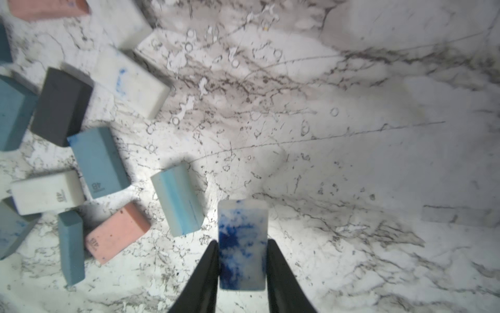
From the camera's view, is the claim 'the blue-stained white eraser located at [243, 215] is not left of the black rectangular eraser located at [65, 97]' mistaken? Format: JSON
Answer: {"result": "no"}
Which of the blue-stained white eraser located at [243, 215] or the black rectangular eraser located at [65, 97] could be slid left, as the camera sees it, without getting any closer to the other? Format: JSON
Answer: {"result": "the black rectangular eraser"}
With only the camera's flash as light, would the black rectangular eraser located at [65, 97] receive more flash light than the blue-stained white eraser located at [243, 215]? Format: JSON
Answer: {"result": "no"}
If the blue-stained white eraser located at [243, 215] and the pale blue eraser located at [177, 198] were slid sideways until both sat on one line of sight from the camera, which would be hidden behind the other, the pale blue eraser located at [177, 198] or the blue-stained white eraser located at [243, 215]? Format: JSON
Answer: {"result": "the pale blue eraser"}
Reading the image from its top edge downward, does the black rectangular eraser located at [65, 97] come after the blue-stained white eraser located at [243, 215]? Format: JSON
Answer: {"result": "no"}
